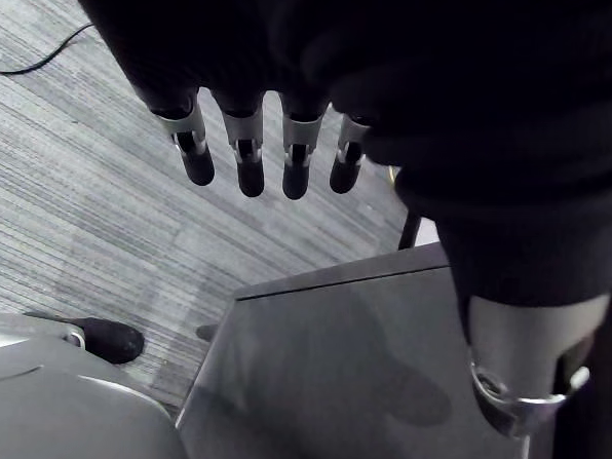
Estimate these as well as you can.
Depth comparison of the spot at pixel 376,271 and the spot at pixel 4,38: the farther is the spot at pixel 4,38.
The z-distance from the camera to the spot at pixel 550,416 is 9.1 cm.
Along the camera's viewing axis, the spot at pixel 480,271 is 6.4 cm out.
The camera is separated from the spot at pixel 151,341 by 54.8 cm.
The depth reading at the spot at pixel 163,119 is 11.8 cm.
